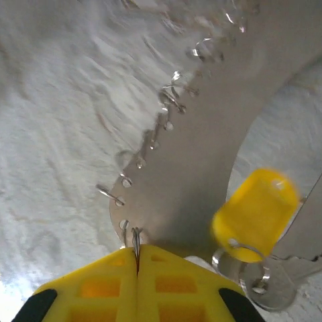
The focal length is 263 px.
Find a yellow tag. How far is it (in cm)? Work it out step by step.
Location: (254, 211)
Edge pixels: (226, 251), (290, 181)
Span in the image = √((290 − 226)² + (251 − 181)²) = 95 px
Physical span ≈ 4.4 cm
Depth = focal length × physical span / span in the image = 263 × 4.4 / 95 = 12.2 cm
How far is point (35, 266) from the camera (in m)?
0.20
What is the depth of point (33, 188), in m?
0.21
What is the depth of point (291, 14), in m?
0.12
